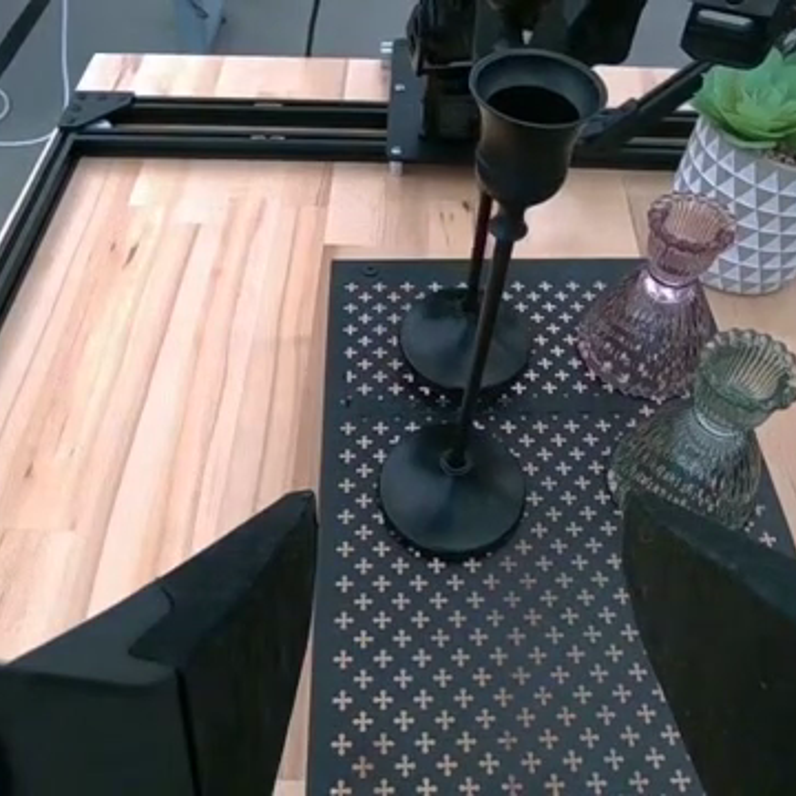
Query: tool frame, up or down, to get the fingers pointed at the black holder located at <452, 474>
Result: It's down.
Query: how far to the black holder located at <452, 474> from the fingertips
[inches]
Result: I'd put it at 8.6 in.
